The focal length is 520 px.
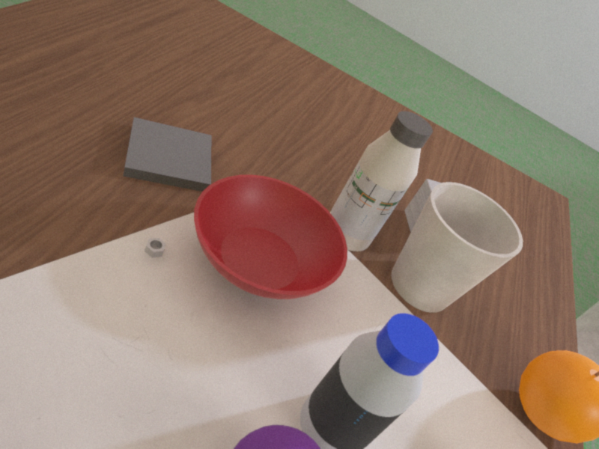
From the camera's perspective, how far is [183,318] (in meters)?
0.351

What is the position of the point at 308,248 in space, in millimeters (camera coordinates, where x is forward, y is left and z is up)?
(427, -7, -20)

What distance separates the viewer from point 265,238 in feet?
1.403

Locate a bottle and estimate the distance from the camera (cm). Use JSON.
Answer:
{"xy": [370, 385], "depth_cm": 27.2}

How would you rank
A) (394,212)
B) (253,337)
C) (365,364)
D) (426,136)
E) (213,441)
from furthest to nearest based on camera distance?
(394,212), (426,136), (253,337), (213,441), (365,364)

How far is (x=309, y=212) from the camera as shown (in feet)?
1.427

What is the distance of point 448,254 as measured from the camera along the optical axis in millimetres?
391

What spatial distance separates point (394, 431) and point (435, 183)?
0.249 meters

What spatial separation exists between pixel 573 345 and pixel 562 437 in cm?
13.9

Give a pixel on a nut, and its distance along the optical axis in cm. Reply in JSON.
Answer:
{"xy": [157, 244], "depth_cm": 38.3}

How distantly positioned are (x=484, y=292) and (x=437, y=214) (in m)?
0.143

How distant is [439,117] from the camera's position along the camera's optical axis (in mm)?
2579

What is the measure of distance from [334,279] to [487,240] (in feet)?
0.495

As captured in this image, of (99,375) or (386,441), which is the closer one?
(99,375)

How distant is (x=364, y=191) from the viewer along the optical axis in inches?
16.65

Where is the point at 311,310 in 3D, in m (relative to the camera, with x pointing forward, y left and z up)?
(0.397, -0.009, -0.066)

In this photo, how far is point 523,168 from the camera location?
2.518 meters

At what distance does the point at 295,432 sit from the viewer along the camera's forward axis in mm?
267

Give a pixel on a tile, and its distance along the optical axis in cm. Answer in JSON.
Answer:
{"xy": [168, 156], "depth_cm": 44.8}

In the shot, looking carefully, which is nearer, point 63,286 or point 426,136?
point 63,286

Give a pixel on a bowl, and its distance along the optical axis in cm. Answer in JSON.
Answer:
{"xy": [269, 236], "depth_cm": 43.1}
